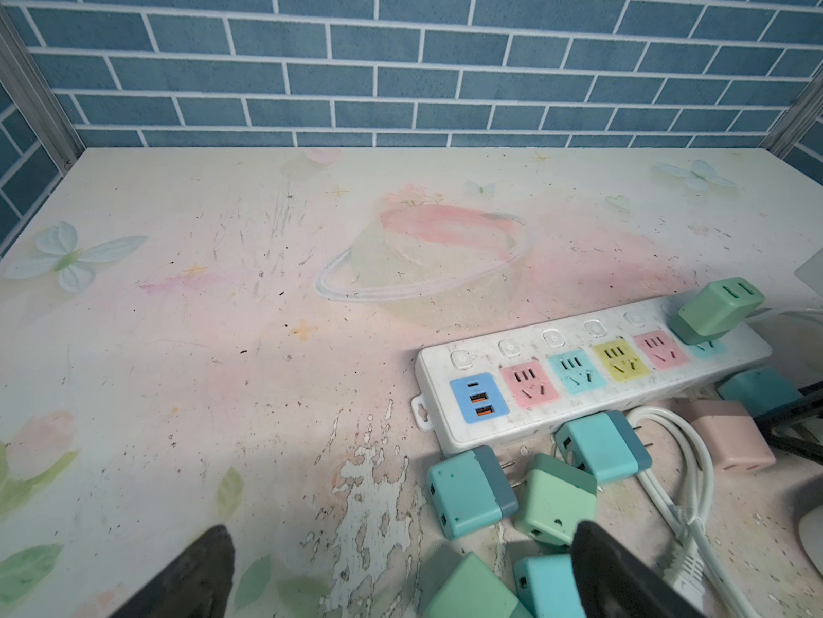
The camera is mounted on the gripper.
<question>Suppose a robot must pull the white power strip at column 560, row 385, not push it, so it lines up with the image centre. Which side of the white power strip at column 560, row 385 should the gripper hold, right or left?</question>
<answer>left</answer>
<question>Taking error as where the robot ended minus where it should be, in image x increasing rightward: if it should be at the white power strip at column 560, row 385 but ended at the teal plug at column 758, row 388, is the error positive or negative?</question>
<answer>positive</answer>
